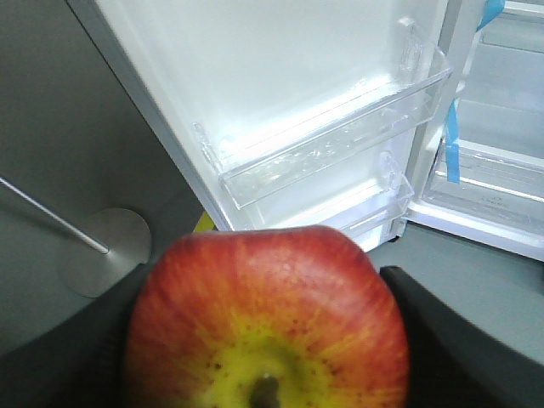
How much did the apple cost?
The photo can't show what the apple cost.
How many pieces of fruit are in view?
Just one
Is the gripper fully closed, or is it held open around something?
Held open around something
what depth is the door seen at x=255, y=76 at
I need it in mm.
The range from the camera to the door seen at x=255, y=76 is 452mm.
